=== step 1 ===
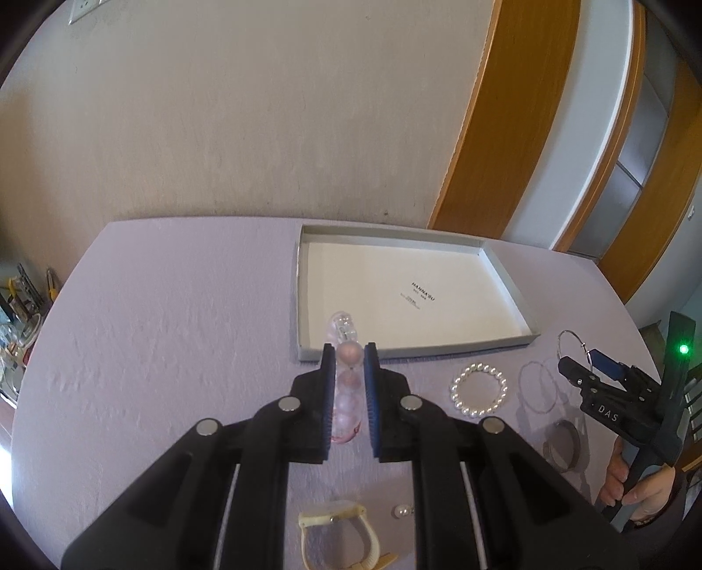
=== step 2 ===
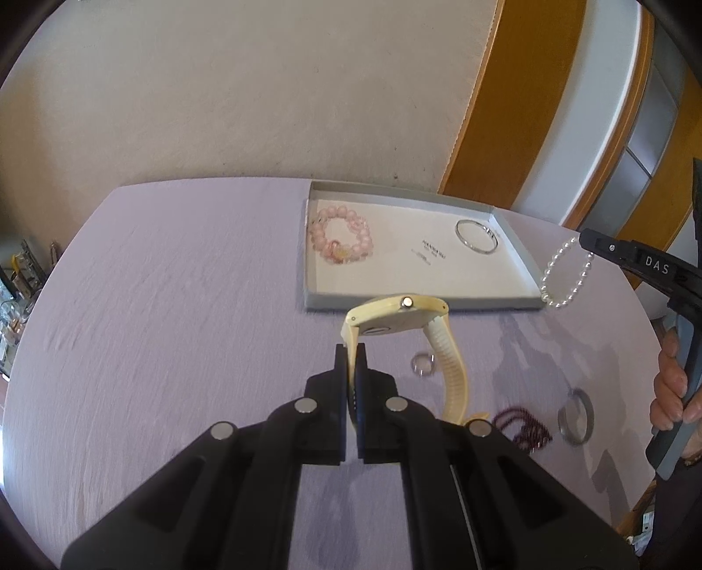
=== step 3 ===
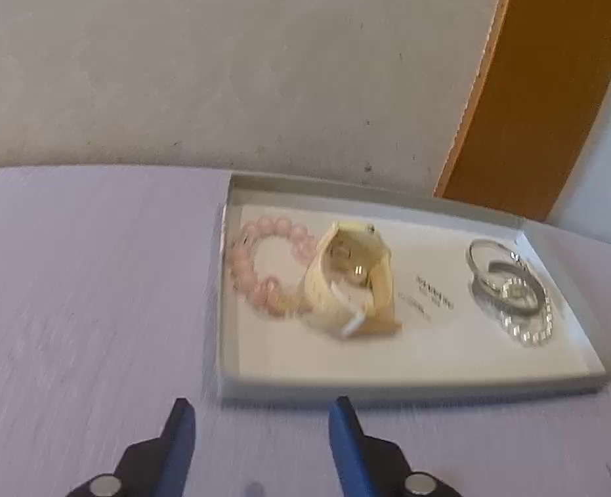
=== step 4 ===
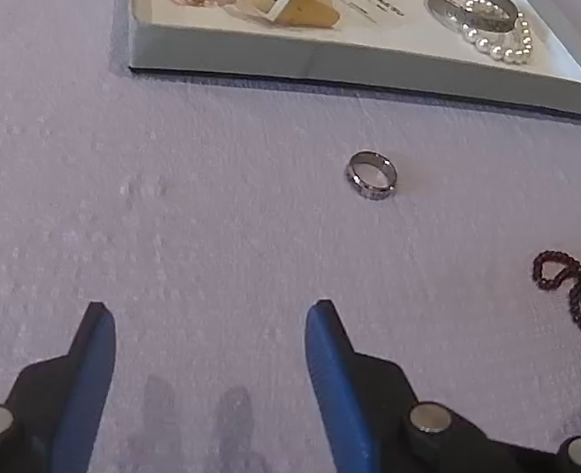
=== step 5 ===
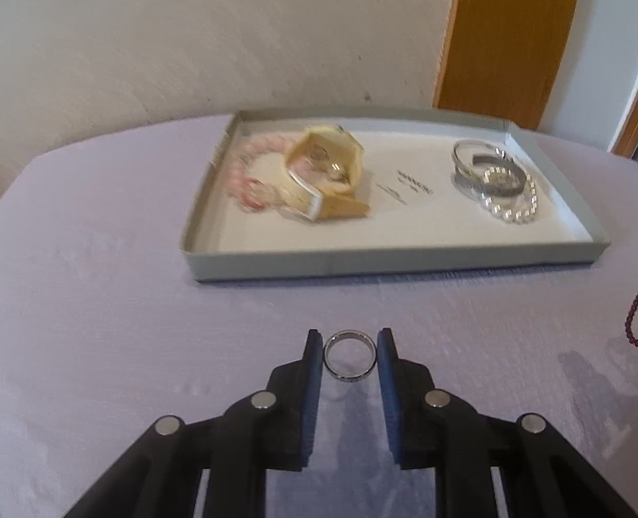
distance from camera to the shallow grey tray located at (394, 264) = 0.174 m
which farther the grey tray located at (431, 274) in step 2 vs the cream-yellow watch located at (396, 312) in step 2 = The grey tray
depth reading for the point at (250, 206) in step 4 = 0.201 m
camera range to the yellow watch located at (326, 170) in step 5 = 0.245 m
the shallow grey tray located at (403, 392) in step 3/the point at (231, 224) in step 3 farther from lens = The point at (231, 224) in step 3
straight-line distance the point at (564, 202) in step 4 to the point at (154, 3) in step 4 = 0.237 m
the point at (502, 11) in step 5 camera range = 0.232 m
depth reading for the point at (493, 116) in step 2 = 0.316 m
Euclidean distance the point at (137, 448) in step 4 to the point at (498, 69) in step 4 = 0.240 m
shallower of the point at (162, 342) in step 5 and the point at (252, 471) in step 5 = The point at (252, 471) in step 5
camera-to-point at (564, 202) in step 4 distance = 0.255 m
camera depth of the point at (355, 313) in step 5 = 0.169 m
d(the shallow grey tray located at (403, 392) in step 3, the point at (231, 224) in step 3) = 0.172 m
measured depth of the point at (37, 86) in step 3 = 0.309 m
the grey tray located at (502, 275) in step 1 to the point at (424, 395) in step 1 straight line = 0.237 m
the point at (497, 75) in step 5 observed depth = 0.298 m
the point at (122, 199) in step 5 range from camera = 0.241 m
